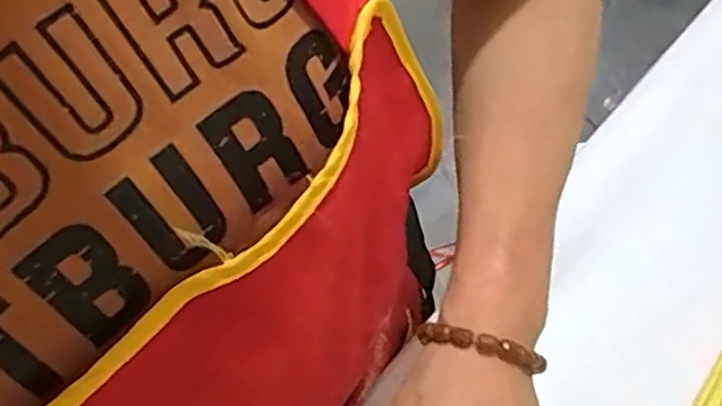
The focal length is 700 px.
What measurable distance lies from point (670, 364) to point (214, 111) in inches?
18.67

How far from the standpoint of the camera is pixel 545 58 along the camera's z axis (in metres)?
0.32

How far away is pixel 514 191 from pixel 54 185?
7.85 inches

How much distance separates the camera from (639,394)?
54.2cm

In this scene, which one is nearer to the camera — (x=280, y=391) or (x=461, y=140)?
(x=280, y=391)

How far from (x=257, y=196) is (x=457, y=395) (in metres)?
0.14

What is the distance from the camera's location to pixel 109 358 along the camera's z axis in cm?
17.7

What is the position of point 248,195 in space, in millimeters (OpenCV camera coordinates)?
(-31, -1, 195)

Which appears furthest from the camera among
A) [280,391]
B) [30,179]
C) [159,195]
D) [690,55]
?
[690,55]

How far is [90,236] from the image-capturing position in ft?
0.56

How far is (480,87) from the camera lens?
0.33m

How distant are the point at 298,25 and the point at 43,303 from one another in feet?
0.31

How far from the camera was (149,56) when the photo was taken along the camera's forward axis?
6.59 inches

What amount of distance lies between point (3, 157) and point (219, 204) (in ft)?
0.18

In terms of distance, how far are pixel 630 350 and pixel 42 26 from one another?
516 mm

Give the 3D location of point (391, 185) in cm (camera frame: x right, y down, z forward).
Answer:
(1.2, -0.6, 27.4)

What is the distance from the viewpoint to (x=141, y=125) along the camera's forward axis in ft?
0.56

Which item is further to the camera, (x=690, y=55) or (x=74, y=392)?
(x=690, y=55)

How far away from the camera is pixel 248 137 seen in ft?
0.62

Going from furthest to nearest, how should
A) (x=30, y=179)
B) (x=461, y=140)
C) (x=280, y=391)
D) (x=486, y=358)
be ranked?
(x=461, y=140) → (x=486, y=358) → (x=280, y=391) → (x=30, y=179)

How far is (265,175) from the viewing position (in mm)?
196

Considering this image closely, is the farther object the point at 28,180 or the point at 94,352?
the point at 94,352

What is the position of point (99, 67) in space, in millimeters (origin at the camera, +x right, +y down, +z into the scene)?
(-58, -30, 162)
